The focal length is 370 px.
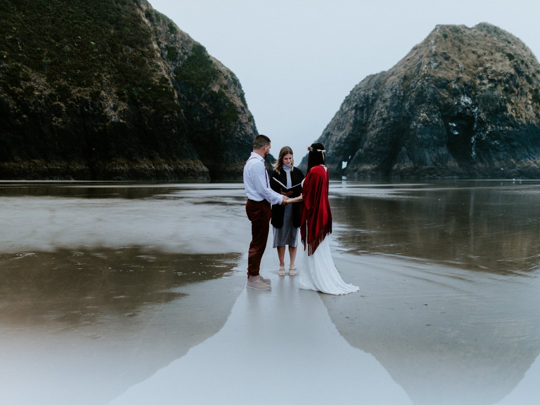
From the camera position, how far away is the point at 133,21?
2587 inches

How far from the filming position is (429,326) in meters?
3.69

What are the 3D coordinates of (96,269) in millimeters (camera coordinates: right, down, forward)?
(-2738, 1059, 5774)

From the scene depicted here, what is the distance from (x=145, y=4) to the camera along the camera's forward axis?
7178 centimetres

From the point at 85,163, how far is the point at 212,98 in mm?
34977

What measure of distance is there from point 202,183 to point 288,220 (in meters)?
39.0

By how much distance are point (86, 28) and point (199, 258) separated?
216 feet

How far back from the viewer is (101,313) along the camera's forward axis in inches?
156

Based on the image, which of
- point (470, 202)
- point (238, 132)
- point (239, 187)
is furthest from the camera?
point (238, 132)

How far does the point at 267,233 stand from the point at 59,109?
54.0 meters

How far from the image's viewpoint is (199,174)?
63.4 metres

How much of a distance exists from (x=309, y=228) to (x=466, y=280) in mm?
2506

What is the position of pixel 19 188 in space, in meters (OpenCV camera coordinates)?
(-18.11, -1.04, 26.41)

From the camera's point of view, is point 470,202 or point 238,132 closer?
point 470,202

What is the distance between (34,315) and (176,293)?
5.02 ft

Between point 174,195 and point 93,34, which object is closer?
point 174,195

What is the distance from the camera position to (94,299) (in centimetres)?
440

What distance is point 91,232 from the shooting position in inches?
351

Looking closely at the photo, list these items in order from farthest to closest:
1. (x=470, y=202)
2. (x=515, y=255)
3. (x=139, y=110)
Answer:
(x=139, y=110), (x=470, y=202), (x=515, y=255)

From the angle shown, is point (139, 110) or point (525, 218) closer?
point (525, 218)

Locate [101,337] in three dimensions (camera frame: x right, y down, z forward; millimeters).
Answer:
(-1544, 1234, 3365)

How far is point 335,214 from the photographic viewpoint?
13559mm

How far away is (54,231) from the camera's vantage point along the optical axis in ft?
29.4
